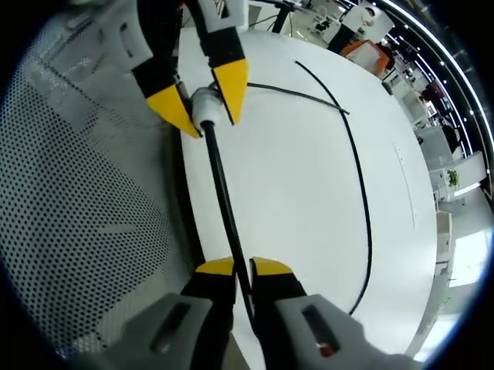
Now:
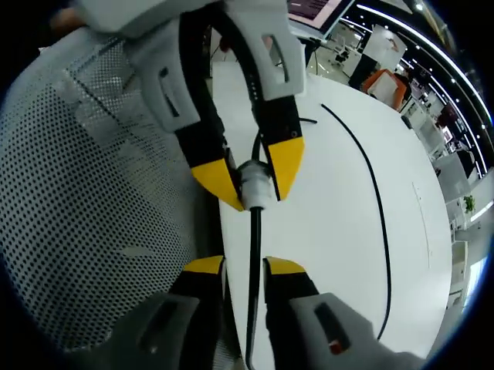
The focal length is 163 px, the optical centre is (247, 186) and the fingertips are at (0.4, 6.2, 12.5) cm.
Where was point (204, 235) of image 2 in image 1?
[175, 201]
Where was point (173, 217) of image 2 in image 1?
[151, 189]
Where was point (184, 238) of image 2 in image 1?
[163, 208]
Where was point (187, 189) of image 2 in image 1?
[159, 157]
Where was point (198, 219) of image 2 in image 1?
[170, 185]
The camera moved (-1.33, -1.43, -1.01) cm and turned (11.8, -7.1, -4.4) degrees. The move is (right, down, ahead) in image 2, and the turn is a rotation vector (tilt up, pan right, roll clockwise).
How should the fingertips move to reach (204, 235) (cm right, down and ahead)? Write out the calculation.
Same point in image 1: (175, 201)
Lens distortion: too large to triangulate
Depth ~ 18.7 cm
Right of the camera ~ -5.2 cm
Down from the camera ~ 5.9 cm
From the fingertips = (right, down, depth) - fingertips = (-5.2, 5.9, 18.7) - (0.4, 6.2, 12.5) = (-5.6, -0.3, 6.2) cm
Is that point where the fingertips would close? no
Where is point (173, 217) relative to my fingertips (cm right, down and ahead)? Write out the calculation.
Same point in image 1: (151, 189)
Lens distortion: too large to triangulate
Depth ~ 18.5 cm
Right of the camera ~ -9.2 cm
Down from the camera ~ 3.8 cm
From the fingertips = (right, down, depth) - fingertips = (-9.2, 3.8, 18.5) - (0.4, 6.2, 12.5) = (-9.6, -2.4, 6.0) cm
Is that point where the fingertips would close? no
